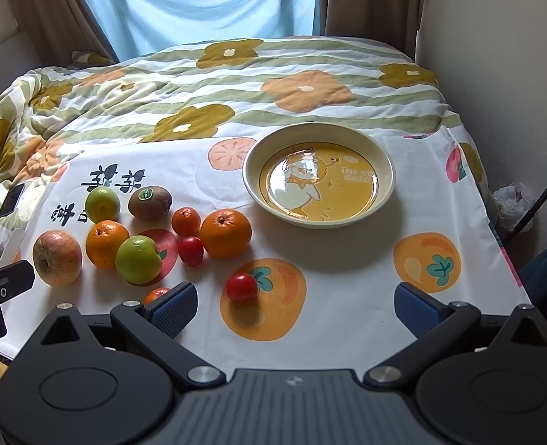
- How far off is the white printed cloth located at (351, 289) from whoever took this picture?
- Approximately 31.9 centimetres
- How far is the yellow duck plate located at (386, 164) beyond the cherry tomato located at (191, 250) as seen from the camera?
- Approximately 5.2 centimetres
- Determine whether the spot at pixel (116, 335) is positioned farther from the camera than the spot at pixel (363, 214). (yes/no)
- No
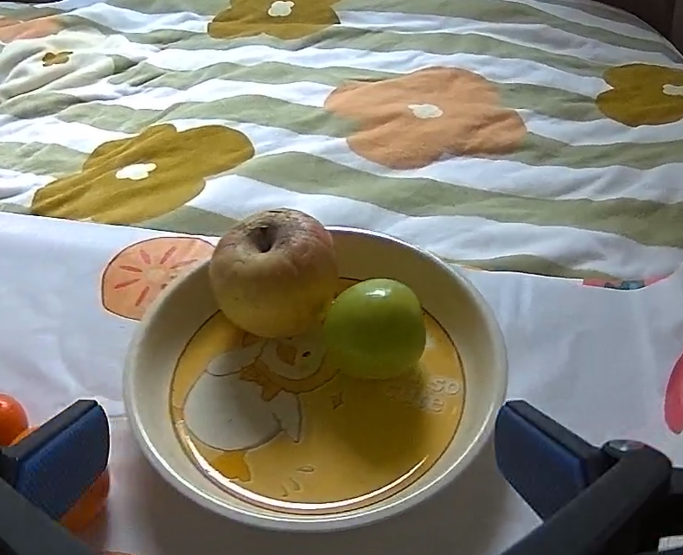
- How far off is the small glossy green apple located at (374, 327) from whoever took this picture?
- Approximately 32.1 centimetres
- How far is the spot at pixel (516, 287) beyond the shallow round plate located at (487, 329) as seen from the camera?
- Approximately 7.0 centimetres
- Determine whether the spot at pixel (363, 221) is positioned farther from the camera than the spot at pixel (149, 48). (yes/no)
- No
